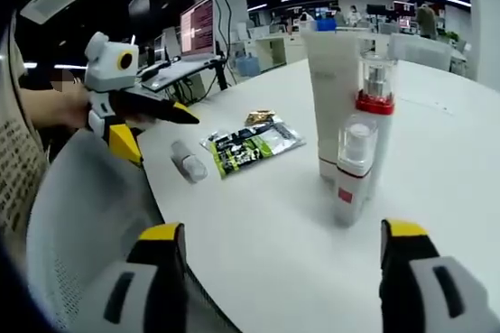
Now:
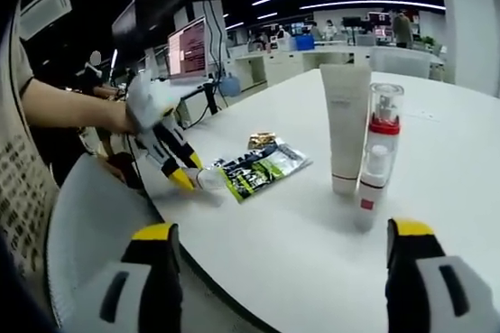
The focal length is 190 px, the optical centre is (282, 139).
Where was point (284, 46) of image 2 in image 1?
[305, 29]
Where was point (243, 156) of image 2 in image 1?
[237, 132]
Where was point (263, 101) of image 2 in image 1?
[271, 80]
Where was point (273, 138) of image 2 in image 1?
[271, 116]
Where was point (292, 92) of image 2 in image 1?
[303, 72]
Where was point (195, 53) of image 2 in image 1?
[204, 30]
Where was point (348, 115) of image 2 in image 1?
[334, 88]
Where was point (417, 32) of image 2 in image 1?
[442, 27]
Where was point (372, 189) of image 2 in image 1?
[351, 179]
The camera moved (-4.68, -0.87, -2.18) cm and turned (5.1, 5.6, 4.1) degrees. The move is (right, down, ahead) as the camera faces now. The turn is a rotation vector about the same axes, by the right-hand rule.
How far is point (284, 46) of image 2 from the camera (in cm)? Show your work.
Match in image 1: (305, 29)
Lens distortion: too large to triangulate
Depth ≈ 279.9 cm
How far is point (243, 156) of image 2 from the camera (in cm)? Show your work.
Match in image 1: (237, 132)
Lens distortion: small
Corrected for the turn = (237, 132) rotated by (-5.1, -5.6, -4.1) degrees = (217, 153)
Parallax in x = 217 - 243 = -26 px
Pixels from centre = 217 - 282 = -65 px
Depth = (focal length * move right - pixels from centre * move ahead) / parallax = (190 * (-4.68) - (-65) * (-2.18)) / (-26) = (-889.2 - 141.7) / (-26) = -1030.9 / (-26) = 39.7 cm
